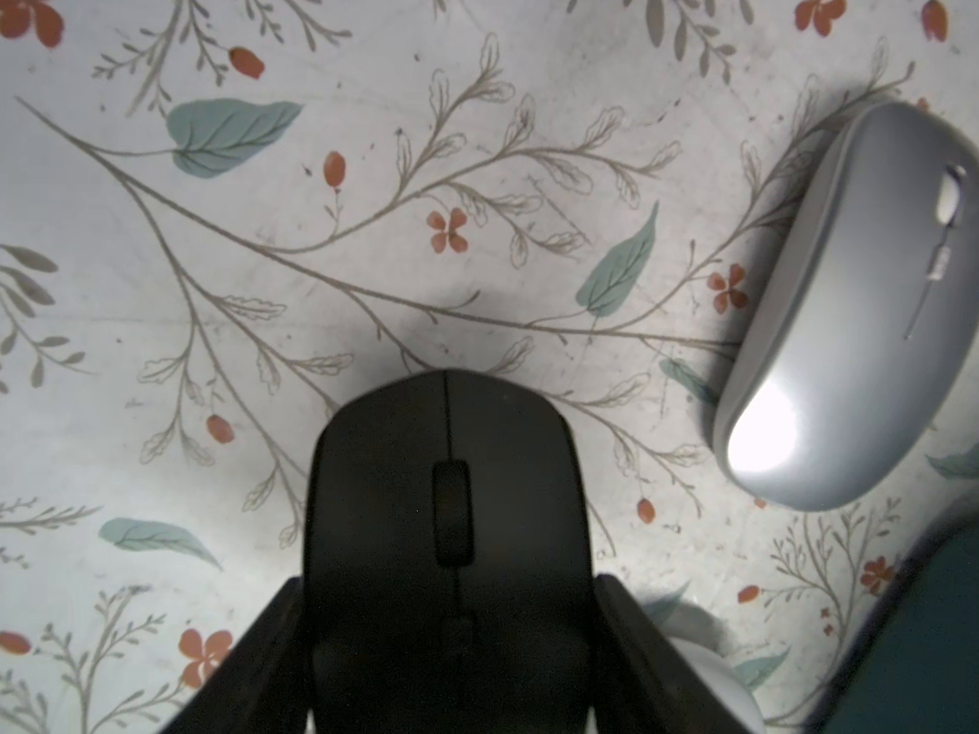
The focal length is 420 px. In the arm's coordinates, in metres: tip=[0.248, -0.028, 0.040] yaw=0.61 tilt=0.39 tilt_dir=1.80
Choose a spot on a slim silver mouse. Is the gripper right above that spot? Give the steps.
Slim silver mouse: at (860, 295)
Going straight down, the gripper lands at: (429, 527)
Offset right in the picture ≈ 0.112 m
Offset up in the picture ≈ 0.064 m
Picture right, in the arm's axes = (cos(yaw), sin(yaw)) = (cos(0.61), sin(0.61)) = (0.820, 0.573)
Picture up, in the arm's axes = (-sin(yaw), cos(yaw)) = (-0.573, 0.820)
Move = offset right × picture right + offset up × picture up = 0.112 × (0.820, 0.573) + 0.064 × (-0.573, 0.820) = (0.055, 0.117) m
New position = tip + move = (0.248, -0.028) + (0.055, 0.117) = (0.303, 0.089) m
Distance to move = √(0.055² + 0.117²) = 0.129 m
Lined up (within 0.02 m)? 0.129 ≥ 0.02, so no
